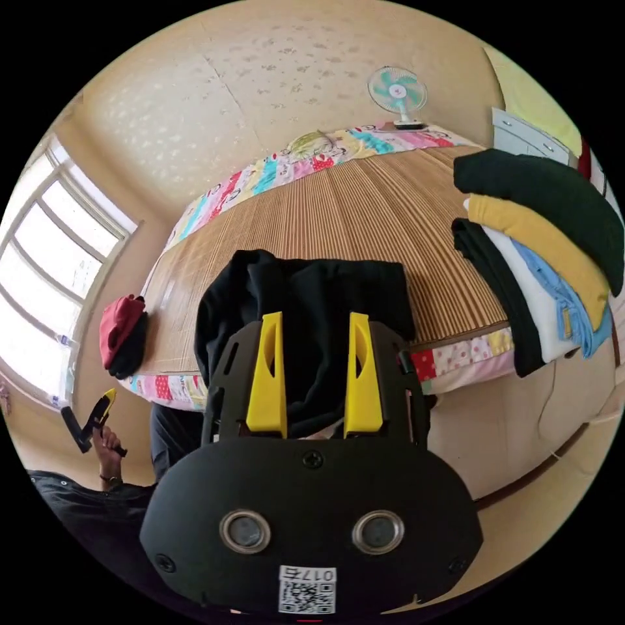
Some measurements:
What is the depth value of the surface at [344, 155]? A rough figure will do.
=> I'd estimate 67cm.
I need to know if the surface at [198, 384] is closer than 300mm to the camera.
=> No
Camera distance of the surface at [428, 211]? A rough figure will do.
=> The camera is 36cm from the surface at [428, 211].
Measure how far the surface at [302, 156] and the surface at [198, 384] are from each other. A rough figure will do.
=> They're about 127cm apart.
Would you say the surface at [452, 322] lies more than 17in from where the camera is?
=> No
